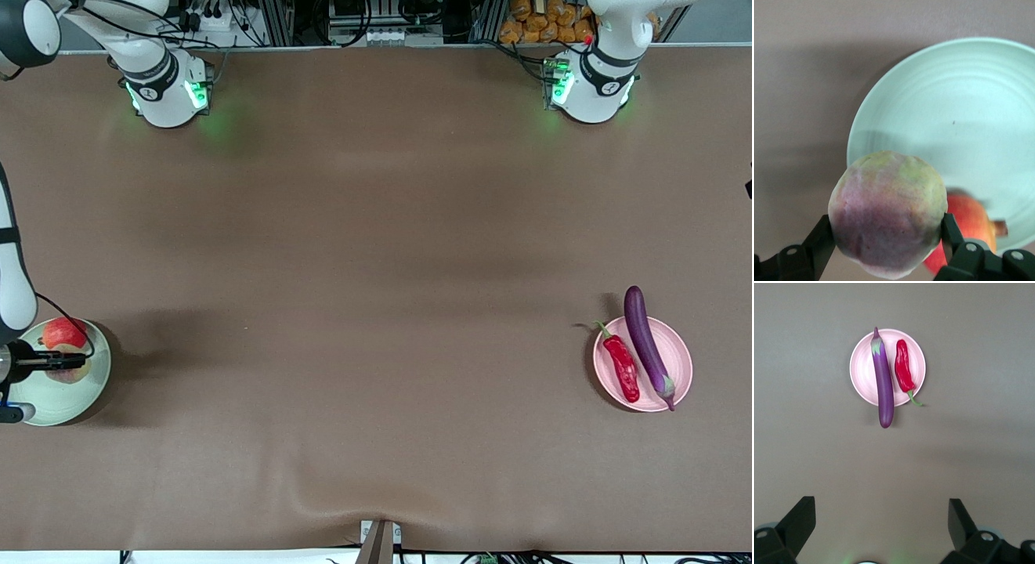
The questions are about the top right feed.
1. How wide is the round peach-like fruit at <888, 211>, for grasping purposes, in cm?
6.8 cm
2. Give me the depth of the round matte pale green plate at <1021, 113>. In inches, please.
8.4 in
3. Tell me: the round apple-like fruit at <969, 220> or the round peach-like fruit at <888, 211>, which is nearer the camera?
the round peach-like fruit
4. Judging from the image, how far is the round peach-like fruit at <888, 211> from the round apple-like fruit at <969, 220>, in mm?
112 mm
